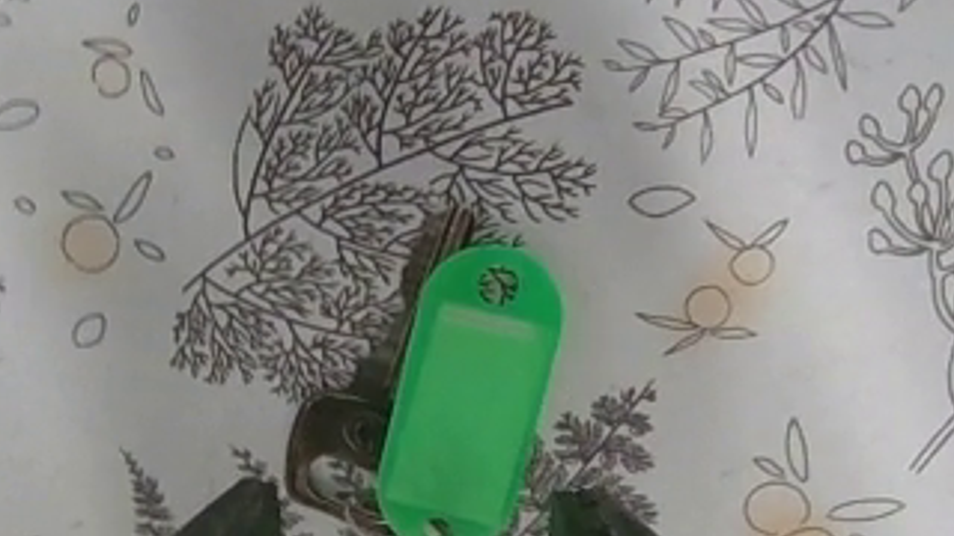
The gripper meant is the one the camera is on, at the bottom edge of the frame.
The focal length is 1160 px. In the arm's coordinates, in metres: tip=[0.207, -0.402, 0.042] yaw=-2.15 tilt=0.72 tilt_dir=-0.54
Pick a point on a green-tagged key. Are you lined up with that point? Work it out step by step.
Green-tagged key: pixel (484, 335)
Going straight down, the gripper lands at: (417, 466)
Error right in the image ≈ 0.009 m
Error up in the image ≈ 0.020 m
Image right, in the arm's axes = (cos(yaw), sin(yaw)) = (cos(-2.15), sin(-2.15)) = (-0.547, -0.837)
Image up, in the arm's axes = (-sin(yaw), cos(yaw)) = (0.837, -0.547)
Move = error right * image right + error up * image up = 0.009 * (-0.547, -0.837) + 0.020 * (0.837, -0.547) = (0.012, -0.018) m
New position = tip + move = (0.207, -0.402) + (0.012, -0.018) = (0.219, -0.420) m
Length of the move = sqrt(0.012^2 + (-0.018)^2) = 0.022 m
Lined up (within 0.02 m)? 0.022 >= 0.02, so no
